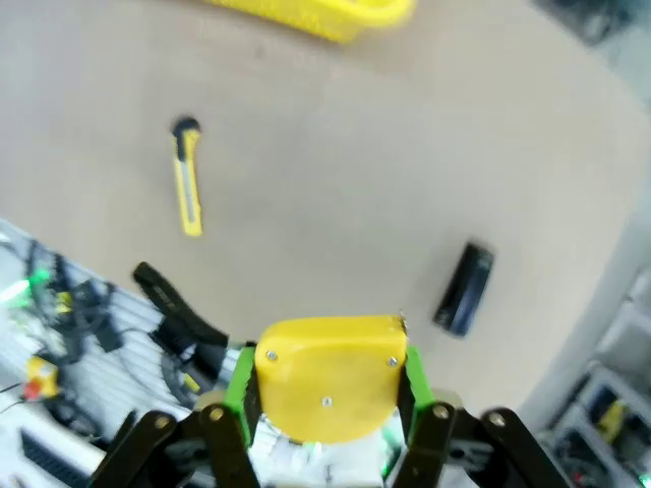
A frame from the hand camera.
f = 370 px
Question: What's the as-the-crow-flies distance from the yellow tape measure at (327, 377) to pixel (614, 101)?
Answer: 59.0 cm

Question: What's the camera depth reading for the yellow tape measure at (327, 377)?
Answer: 12.5 cm

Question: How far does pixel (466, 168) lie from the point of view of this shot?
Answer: 43.2 cm

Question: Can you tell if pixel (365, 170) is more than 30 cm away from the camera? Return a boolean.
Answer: True

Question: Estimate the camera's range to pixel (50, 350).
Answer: 62.7 cm

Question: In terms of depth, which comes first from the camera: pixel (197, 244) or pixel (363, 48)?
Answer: Pixel (363, 48)

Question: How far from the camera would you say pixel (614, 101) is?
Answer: 40.3 cm

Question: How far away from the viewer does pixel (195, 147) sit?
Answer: 42.1 cm

